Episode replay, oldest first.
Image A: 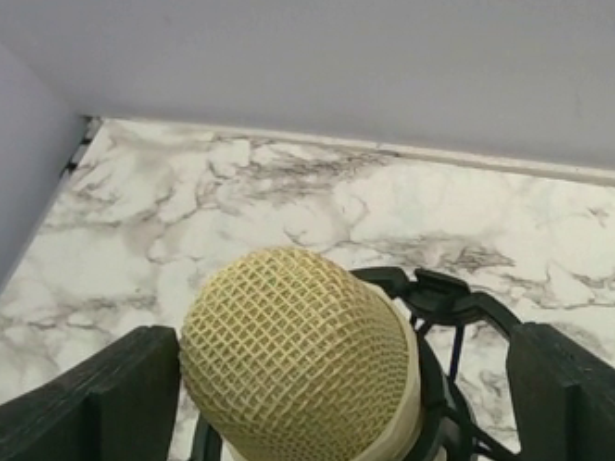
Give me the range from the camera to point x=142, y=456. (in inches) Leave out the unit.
5.1

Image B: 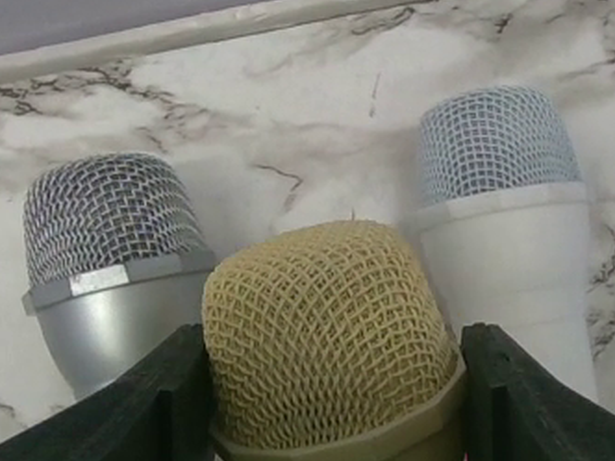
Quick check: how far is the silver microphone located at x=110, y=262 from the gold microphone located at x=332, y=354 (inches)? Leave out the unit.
3.1

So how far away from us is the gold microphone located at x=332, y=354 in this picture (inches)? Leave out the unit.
4.6

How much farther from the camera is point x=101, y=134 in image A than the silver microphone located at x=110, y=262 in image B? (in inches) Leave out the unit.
21.8

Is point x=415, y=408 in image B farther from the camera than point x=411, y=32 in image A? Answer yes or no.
no

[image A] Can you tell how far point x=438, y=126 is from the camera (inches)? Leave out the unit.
21.4

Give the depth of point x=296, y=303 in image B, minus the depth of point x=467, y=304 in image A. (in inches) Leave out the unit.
-3.1

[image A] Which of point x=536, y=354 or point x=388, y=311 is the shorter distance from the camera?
point x=536, y=354

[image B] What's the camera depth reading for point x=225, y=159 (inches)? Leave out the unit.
8.9

